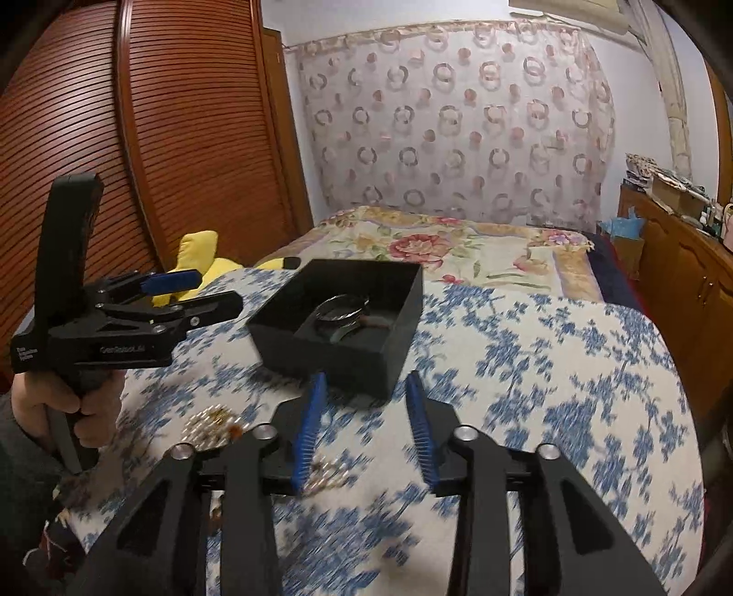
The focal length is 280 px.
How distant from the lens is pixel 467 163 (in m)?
1.687

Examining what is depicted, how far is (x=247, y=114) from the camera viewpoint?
3.061 feet

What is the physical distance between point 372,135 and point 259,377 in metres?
2.064

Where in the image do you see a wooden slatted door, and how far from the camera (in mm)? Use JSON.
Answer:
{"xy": [183, 115], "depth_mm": 663}

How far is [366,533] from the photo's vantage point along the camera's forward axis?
132 millimetres

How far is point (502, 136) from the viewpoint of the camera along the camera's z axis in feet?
4.833

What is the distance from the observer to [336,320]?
0.278 m

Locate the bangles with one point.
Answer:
(341, 310)

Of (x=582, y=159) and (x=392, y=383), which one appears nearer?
(x=392, y=383)

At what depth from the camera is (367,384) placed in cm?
21.0

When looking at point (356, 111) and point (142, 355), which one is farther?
point (356, 111)

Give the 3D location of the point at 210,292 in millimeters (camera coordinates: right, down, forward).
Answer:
(-260, -29, 425)

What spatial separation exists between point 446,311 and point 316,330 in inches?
5.55

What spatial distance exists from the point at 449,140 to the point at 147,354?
2056 millimetres

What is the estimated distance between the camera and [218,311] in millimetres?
160

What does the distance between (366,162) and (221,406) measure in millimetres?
2112

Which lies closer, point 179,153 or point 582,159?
point 179,153

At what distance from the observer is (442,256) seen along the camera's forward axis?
102.6 cm

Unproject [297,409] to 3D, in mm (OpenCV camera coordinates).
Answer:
(-23, 34, 91)
